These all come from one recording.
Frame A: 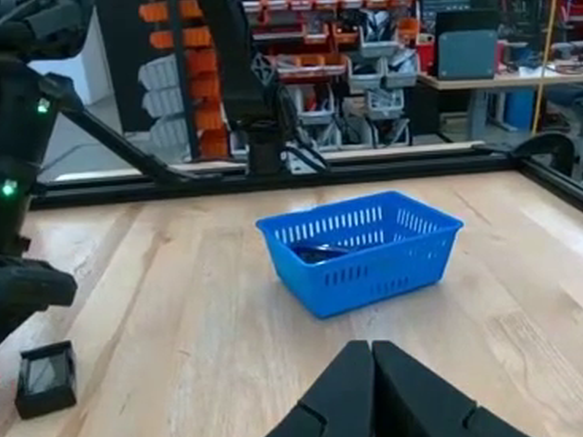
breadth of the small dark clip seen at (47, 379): 4.0 centimeters
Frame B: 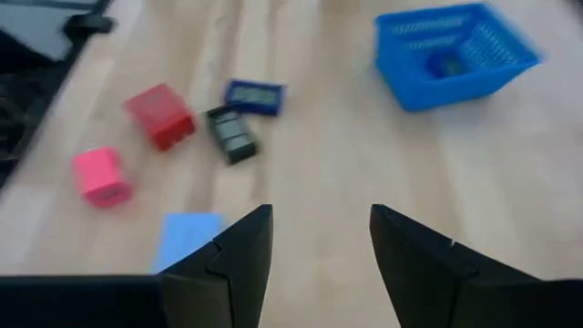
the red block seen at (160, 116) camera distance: 27.7 centimeters
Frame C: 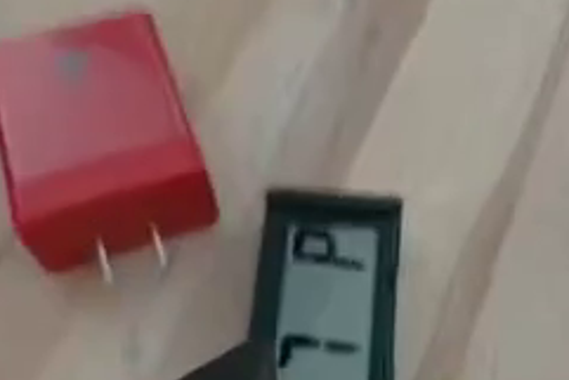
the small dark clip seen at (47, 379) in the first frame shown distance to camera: 34.5 centimeters
